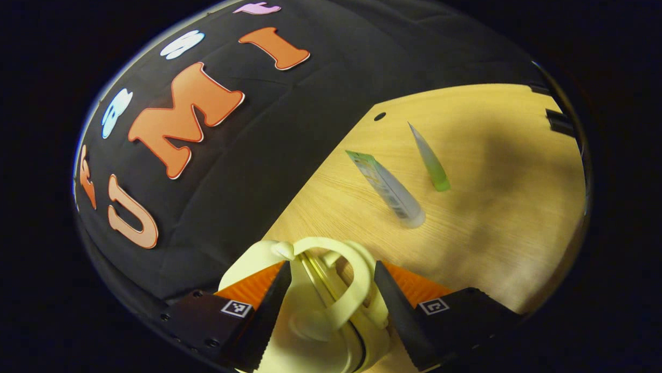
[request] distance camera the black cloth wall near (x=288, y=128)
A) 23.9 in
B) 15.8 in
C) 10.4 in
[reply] A
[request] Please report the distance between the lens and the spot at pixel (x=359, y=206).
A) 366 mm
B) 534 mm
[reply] A
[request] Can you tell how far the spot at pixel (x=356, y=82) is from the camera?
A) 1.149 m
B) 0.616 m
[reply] B
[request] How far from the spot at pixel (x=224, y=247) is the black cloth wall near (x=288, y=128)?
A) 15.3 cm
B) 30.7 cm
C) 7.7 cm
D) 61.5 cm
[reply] D
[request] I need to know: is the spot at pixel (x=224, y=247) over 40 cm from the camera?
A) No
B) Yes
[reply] B
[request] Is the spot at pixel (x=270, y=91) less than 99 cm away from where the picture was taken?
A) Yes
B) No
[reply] A
